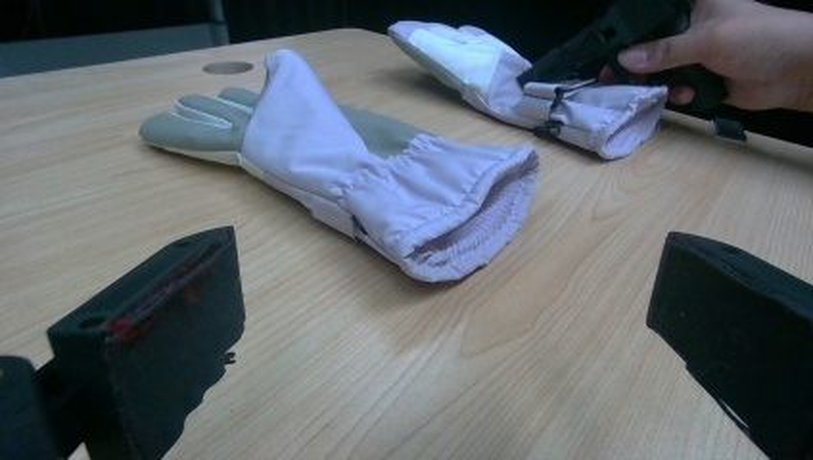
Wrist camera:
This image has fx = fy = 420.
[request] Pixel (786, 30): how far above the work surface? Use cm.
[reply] around 8.9 cm
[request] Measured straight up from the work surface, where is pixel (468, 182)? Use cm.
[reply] around 3.5 cm
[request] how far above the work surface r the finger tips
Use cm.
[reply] around 5.7 cm
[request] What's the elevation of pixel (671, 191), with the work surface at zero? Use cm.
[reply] around 0.0 cm
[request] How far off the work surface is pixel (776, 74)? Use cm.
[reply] around 6.3 cm
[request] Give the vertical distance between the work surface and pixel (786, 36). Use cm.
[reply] around 8.6 cm
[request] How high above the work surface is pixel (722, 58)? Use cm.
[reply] around 6.8 cm
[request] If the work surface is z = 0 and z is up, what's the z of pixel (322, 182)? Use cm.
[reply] around 2.8 cm
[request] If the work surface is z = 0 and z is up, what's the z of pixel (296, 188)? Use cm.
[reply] around 2.0 cm
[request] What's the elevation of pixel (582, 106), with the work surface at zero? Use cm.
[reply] around 2.8 cm
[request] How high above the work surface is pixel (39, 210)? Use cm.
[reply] around 0.0 cm
